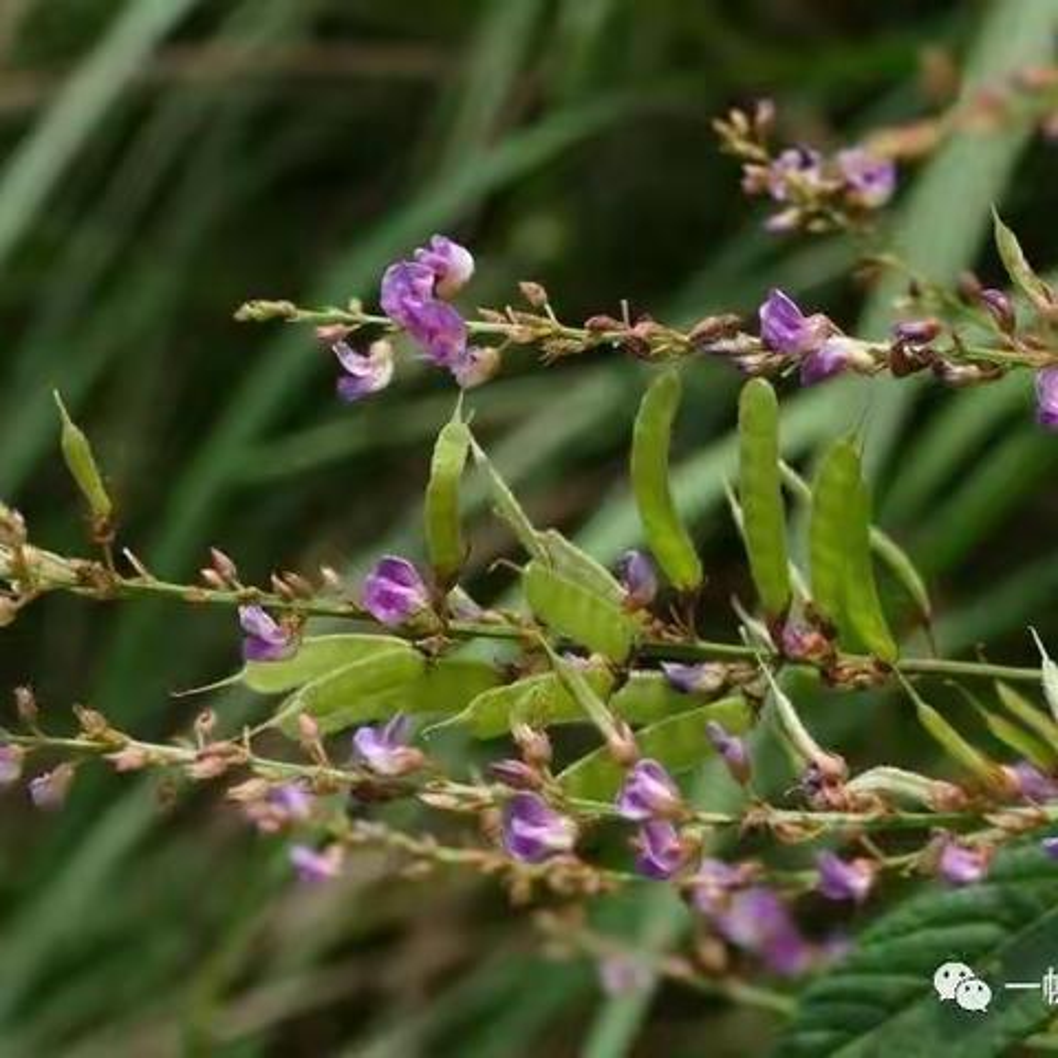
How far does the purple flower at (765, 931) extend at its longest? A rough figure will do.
1 cm.

